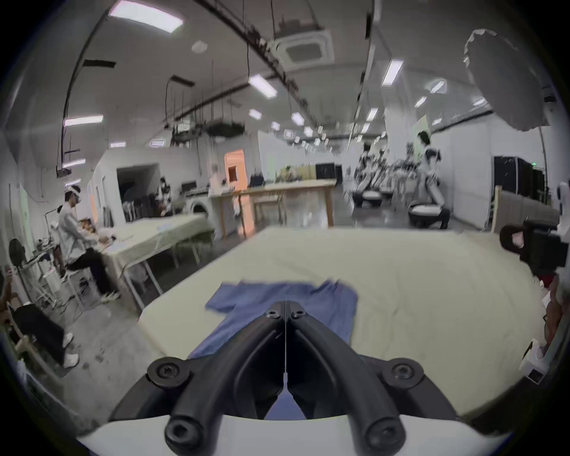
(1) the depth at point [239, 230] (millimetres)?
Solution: 2946 millimetres
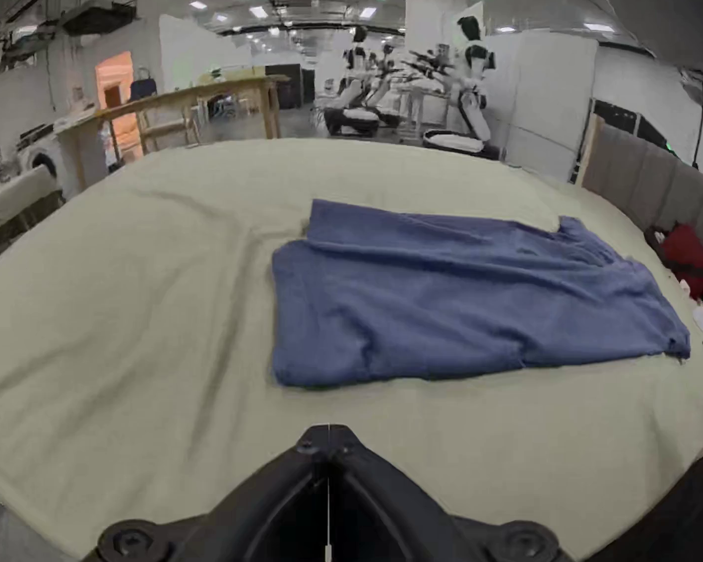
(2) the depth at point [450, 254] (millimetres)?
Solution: 332 millimetres
